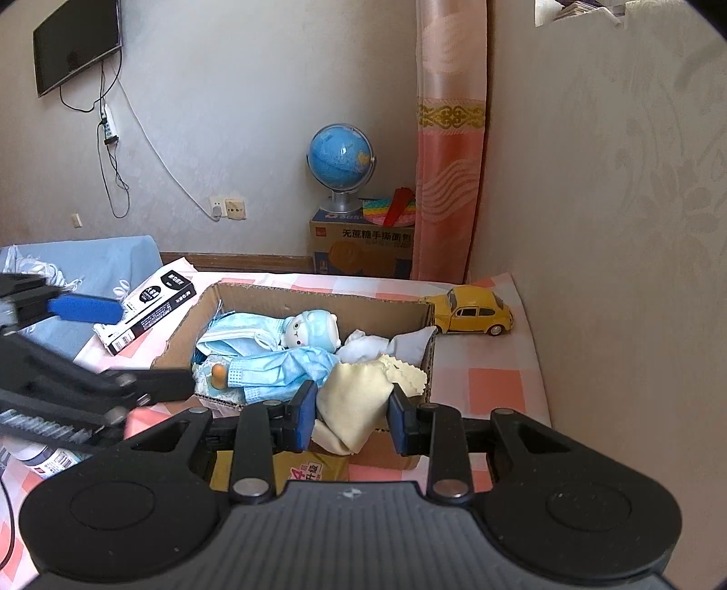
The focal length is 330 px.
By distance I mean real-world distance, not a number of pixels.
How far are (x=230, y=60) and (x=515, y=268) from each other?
3.795 ft

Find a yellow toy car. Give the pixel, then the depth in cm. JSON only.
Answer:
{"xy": [470, 311], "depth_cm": 34.8}

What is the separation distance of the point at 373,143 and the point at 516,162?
72.0cm

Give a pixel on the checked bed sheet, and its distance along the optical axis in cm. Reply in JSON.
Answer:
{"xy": [490, 385], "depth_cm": 30.6}

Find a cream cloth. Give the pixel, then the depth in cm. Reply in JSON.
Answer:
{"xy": [358, 395], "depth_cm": 13.1}

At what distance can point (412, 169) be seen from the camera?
108.2 centimetres

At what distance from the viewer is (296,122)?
3.408 feet

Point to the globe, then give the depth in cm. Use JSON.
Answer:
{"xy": [340, 158], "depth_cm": 91.0}

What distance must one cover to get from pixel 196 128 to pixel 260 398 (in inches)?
49.75

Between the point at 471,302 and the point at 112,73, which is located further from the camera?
the point at 112,73

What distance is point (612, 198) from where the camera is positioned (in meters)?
0.193

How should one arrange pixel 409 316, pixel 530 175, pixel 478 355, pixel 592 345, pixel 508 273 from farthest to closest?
pixel 508 273 > pixel 530 175 > pixel 478 355 > pixel 409 316 > pixel 592 345

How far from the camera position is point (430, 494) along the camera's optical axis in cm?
5.6

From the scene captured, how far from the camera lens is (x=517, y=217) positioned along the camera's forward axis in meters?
0.452

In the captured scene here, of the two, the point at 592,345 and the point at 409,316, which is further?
the point at 409,316

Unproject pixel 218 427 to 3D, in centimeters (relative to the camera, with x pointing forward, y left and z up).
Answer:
(8.7, 3.8, -3.3)

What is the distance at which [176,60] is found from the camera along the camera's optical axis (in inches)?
35.23

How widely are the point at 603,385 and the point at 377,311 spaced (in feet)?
0.683

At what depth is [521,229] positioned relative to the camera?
1.400 ft

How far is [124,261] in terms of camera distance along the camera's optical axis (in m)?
0.736

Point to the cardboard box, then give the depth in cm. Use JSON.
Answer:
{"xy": [318, 299], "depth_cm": 32.1}

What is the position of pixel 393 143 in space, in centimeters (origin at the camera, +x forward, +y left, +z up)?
(103.8, -14.1, 56.9)
